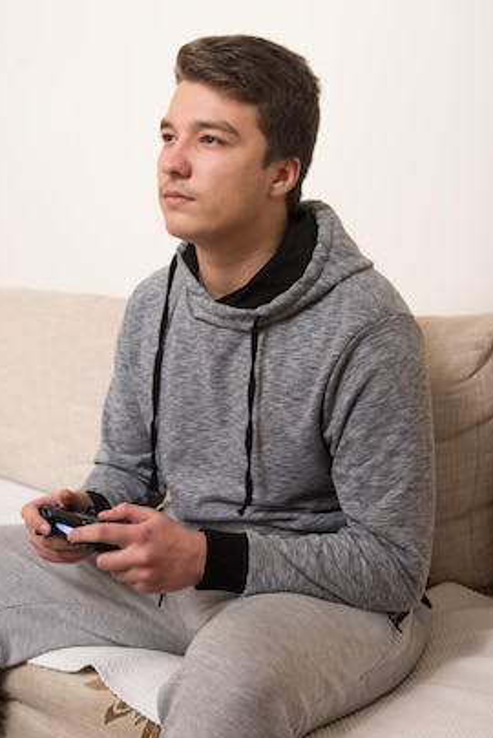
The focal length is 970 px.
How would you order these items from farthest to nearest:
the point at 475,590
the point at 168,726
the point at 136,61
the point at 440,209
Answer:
the point at 136,61 > the point at 440,209 > the point at 475,590 > the point at 168,726

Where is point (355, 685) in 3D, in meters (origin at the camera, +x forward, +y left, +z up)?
(1.08, -0.12, -0.35)

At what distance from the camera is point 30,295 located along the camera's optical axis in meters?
2.20

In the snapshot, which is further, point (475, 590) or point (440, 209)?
point (440, 209)

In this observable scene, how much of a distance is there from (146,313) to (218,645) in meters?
0.61

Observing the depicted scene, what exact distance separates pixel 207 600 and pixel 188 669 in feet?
0.75

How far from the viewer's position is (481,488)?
59.9 inches

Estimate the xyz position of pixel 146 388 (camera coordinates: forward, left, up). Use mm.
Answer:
(1450, 149, -29)

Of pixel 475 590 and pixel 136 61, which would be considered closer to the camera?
pixel 475 590

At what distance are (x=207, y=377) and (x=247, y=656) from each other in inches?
17.9

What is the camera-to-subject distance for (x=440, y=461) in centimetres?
151

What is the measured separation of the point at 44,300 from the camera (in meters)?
2.16

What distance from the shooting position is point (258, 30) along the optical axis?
6.82 feet

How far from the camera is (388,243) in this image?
192 centimetres

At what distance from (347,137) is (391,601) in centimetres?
107

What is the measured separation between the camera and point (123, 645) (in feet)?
4.24

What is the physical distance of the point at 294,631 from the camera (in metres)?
1.07

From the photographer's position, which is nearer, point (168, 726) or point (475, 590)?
point (168, 726)

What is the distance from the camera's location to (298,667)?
1.02 meters

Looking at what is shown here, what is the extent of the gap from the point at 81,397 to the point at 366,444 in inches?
36.3

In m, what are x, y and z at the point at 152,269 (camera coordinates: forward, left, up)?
(2.34, 0.23, 0.24)

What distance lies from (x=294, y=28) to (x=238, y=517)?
1.14 metres

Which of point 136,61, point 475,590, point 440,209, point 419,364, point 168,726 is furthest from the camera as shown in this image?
point 136,61
